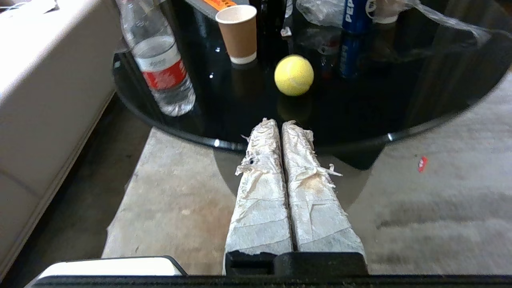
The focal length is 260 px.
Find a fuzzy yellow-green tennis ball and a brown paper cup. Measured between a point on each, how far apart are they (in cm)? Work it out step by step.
Fuzzy yellow-green tennis ball: at (294, 75), depth ≈ 41.4 cm
Brown paper cup: at (239, 34), depth ≈ 49.4 cm
Gap in the image plane ≈ 13.9 cm
Depth gap = 49.4 − 41.4 = 8.0 cm
Distance = √(gap in the image plane² + depth gap²) = √(13.9² + 8.0²) = 16.0 cm
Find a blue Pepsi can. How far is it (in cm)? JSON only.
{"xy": [354, 16], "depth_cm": 54.3}
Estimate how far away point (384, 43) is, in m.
0.54
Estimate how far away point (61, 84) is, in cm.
78.4
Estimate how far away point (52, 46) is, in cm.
76.4
